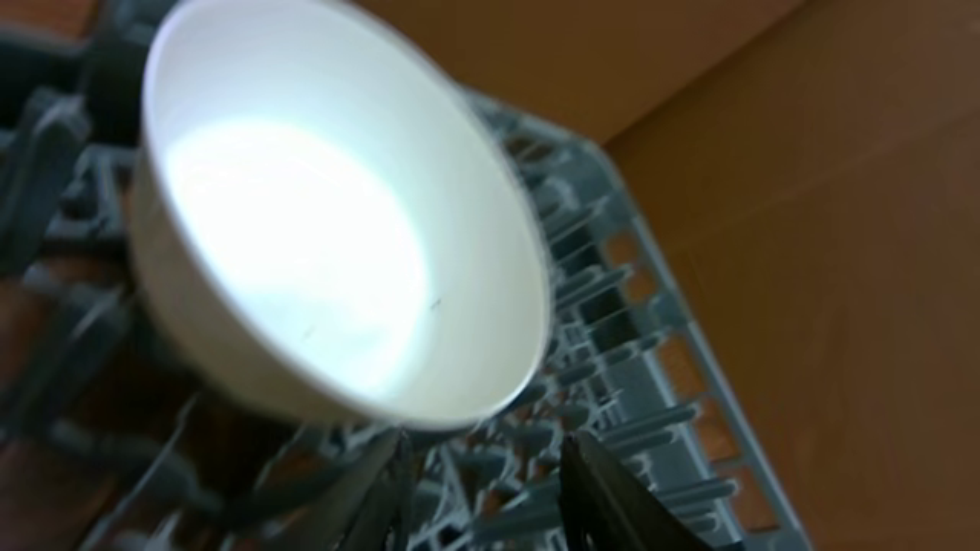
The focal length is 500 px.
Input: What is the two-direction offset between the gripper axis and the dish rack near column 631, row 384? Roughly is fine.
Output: The gripper should go 12 centimeters right and 18 centimeters down.
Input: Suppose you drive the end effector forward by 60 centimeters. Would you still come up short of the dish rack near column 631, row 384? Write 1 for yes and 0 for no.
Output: 0
